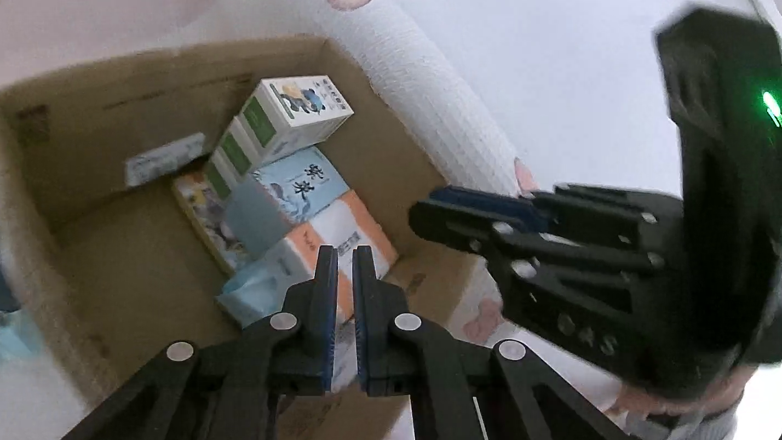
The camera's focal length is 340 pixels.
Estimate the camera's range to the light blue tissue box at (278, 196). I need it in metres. In camera coordinates, the light blue tissue box at (278, 196) has a depth of 0.27 metres.
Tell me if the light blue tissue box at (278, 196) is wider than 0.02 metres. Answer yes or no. Yes.
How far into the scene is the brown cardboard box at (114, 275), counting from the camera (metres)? The distance between the lens and the brown cardboard box at (114, 275) is 0.23 metres.
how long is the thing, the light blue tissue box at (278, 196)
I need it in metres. Measured end to end, the light blue tissue box at (278, 196) is approximately 0.12 metres.
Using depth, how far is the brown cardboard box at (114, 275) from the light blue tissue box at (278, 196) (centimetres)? The direct distance between the brown cardboard box at (114, 275) and the light blue tissue box at (278, 196) works out to 17 centimetres.
